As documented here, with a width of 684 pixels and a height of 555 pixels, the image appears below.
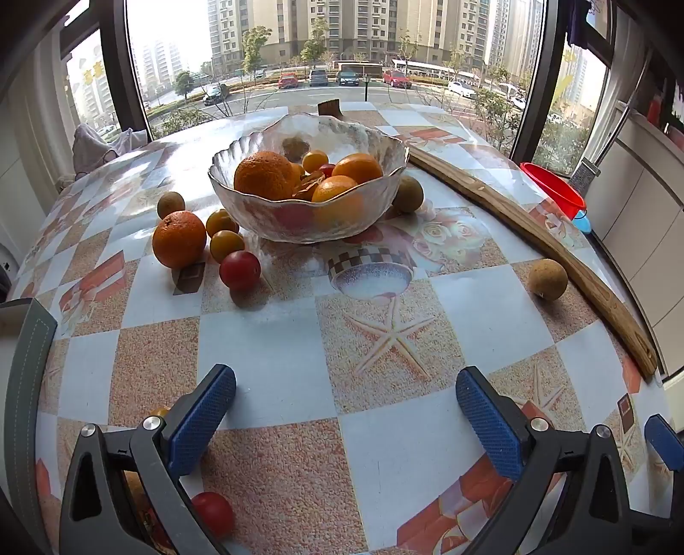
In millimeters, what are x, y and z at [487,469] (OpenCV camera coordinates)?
(63, 79, 84)

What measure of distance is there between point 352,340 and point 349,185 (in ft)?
0.28

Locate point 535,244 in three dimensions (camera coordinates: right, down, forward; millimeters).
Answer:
(148, -37, 163)

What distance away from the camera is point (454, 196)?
0.654ft

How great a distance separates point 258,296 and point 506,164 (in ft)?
0.99

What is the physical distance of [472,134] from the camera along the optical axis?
29.3 cm

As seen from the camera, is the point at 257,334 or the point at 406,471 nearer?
the point at 406,471

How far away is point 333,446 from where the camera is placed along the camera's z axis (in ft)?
0.31

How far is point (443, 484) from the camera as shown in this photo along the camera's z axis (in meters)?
0.08

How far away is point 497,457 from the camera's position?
6.4 centimetres

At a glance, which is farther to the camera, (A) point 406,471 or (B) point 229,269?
(B) point 229,269

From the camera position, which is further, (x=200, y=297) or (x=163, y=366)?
(x=200, y=297)

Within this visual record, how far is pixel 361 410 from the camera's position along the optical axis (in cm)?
10.4

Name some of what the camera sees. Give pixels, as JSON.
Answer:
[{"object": "glass bowl", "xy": [308, 214]}]

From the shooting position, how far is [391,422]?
3.98 inches

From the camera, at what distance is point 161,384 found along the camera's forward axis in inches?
4.17

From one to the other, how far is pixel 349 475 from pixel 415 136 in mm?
336

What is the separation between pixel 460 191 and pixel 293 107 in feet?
1.00
